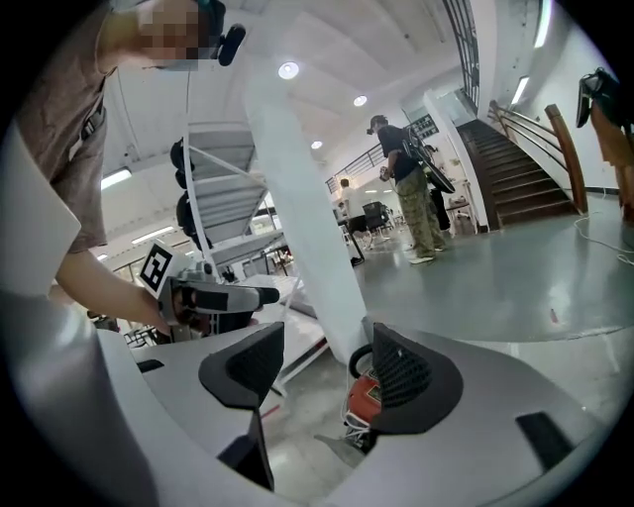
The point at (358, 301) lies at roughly 90.4 cm from the camera.
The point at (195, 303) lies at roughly 12.7 cm from the camera.
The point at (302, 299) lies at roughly 154.5 cm from the camera.
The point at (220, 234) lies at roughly 177.7 cm from the camera.
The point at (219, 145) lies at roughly 86.5 cm from the camera.
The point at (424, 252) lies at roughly 142.9 cm from the camera.
